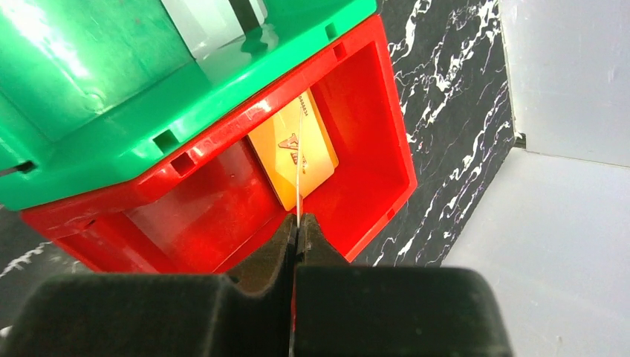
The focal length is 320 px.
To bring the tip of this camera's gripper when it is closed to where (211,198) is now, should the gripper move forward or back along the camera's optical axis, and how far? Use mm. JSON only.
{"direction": "forward", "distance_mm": 61}

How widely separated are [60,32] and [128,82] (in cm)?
3.2

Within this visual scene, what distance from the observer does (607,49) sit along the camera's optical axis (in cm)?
38.8

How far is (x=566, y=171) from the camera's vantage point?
533 mm

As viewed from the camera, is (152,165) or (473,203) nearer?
(152,165)

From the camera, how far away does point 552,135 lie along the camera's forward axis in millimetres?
533

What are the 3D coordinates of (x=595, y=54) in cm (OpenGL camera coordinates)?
(35.2, 16.0, -40.1)

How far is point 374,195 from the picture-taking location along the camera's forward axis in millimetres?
225

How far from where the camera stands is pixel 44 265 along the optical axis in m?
0.16

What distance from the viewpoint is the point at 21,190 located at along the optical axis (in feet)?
0.38

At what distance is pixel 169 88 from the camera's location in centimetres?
14.7

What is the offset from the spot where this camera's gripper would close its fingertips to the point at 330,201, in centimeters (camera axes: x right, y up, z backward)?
(1.9, 0.3, -9.0)

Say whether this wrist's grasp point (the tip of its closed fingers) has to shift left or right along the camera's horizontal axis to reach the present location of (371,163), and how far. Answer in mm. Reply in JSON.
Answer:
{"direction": "right", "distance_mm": 48}

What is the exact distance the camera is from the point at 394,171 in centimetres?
22.0

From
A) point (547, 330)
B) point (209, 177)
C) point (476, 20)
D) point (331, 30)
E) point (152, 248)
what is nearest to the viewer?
point (331, 30)

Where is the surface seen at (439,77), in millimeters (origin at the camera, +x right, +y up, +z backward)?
(137, 115, -354)

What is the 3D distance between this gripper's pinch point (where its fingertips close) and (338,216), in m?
0.08

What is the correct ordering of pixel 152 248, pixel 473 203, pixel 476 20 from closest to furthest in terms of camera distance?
pixel 152 248 → pixel 476 20 → pixel 473 203

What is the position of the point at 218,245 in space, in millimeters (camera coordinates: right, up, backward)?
(-67, -44, -222)

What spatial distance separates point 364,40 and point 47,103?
15.1cm

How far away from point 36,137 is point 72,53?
4.3 centimetres

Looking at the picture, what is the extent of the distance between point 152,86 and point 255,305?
0.16 meters

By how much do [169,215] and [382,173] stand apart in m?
0.14

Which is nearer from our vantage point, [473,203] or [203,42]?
[203,42]

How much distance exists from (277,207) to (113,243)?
0.12 meters

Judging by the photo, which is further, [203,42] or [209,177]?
[209,177]

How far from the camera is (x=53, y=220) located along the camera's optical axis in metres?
0.12
